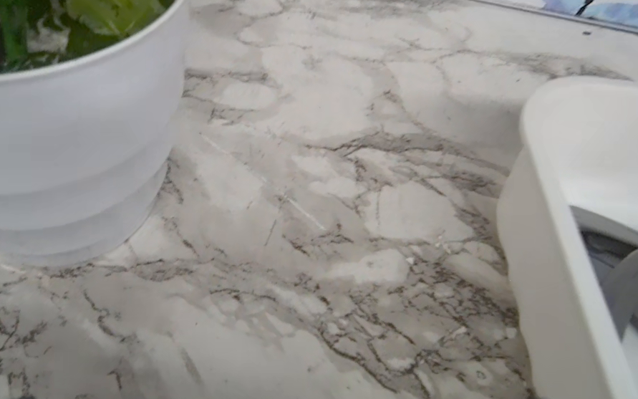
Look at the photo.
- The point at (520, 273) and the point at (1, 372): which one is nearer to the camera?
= point at (1, 372)
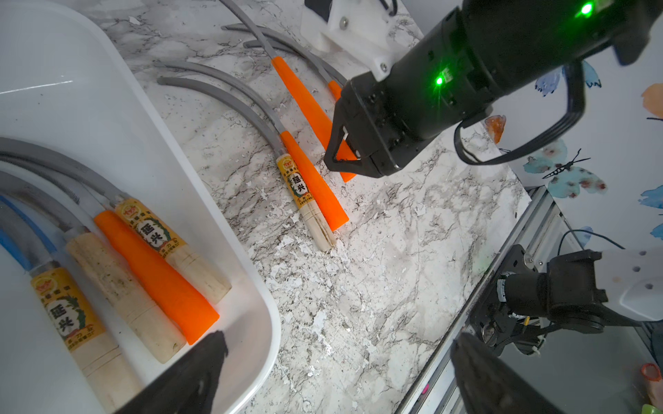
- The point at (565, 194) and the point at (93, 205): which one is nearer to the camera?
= point at (93, 205)
